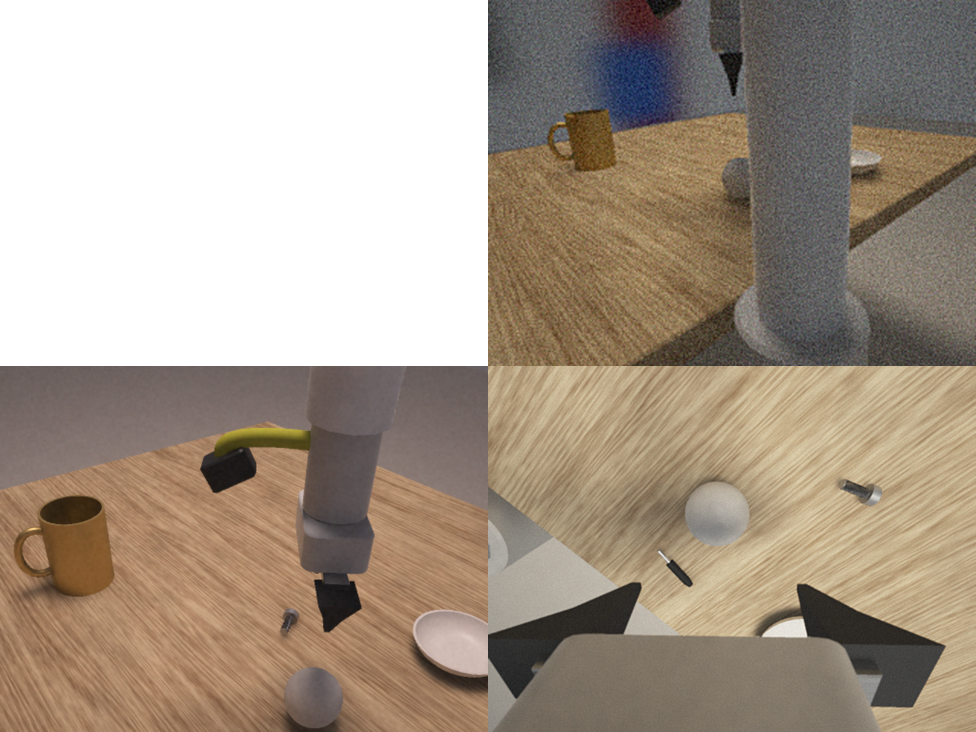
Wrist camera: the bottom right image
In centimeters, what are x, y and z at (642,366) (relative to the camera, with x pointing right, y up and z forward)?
(-7.1, 14.4, 20.3)

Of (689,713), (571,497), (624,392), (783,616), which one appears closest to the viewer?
(689,713)

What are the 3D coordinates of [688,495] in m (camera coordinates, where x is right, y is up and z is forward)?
(-0.042, 0.052, 0.250)

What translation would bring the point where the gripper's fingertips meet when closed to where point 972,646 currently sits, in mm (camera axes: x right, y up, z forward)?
(314, -106, 203)

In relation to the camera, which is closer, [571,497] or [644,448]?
[644,448]

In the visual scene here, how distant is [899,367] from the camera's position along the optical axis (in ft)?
0.647

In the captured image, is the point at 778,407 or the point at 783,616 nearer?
the point at 778,407

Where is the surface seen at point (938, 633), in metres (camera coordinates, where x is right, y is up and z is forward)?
(0.258, -0.106, 0.321)

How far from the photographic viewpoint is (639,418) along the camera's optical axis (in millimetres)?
220

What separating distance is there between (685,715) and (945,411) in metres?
0.283

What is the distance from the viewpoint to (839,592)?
0.975 feet

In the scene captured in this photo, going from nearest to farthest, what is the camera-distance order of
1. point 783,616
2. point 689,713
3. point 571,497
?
point 689,713, point 571,497, point 783,616

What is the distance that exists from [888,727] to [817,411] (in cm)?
49.1

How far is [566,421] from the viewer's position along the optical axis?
0.224 metres

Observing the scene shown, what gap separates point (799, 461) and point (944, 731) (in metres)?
0.509

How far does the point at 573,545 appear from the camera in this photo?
28.2 cm

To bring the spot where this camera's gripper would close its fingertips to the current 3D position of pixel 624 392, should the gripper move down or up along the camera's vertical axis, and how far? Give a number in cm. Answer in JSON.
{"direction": "up", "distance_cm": 14.7}

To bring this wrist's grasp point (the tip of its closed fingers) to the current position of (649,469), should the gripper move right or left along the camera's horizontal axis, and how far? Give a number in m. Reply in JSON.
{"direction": "left", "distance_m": 0.071}

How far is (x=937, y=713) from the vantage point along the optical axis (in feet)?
1.300

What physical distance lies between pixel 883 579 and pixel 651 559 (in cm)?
26.0

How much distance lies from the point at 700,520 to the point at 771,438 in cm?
9.7

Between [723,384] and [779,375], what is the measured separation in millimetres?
44

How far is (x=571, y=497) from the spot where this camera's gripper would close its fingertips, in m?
0.213

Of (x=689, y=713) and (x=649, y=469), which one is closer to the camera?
(x=689, y=713)

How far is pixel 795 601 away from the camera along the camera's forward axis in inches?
12.03

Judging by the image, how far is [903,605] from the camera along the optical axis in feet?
0.991

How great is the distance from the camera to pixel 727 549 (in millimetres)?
277
